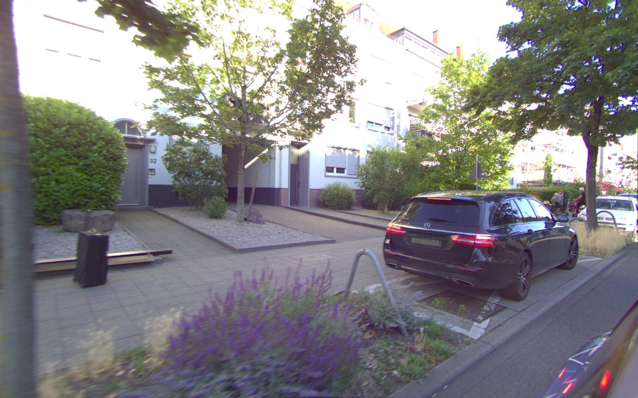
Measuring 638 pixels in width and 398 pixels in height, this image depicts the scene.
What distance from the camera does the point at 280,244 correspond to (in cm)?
774

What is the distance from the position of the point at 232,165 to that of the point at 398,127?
11350 millimetres

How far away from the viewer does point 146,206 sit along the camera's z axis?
12574 mm

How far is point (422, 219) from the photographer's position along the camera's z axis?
4.71 meters

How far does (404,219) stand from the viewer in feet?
16.2

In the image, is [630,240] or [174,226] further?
[630,240]

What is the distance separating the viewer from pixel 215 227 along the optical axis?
9265 mm

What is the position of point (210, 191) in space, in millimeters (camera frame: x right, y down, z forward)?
(-3797, -132, 12067)

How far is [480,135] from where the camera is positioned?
1729 centimetres

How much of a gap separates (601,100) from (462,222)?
1001 cm

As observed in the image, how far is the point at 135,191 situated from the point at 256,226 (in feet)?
19.9

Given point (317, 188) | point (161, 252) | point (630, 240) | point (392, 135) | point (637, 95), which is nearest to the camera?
point (161, 252)

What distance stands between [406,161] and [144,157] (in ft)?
35.0

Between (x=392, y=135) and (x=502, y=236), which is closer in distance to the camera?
(x=502, y=236)

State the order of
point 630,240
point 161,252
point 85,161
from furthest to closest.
point 630,240
point 85,161
point 161,252

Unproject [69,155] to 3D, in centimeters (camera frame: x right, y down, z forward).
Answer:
(-614, -96, 827)

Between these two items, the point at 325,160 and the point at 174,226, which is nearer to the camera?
the point at 174,226

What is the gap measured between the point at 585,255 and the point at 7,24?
10279 millimetres

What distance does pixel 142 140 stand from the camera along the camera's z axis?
1249 cm

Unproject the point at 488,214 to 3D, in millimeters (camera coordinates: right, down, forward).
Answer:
(2214, 241, 4209)

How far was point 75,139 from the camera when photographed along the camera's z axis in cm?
841

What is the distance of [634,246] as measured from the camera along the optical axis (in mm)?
9523

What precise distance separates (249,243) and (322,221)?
5132 mm
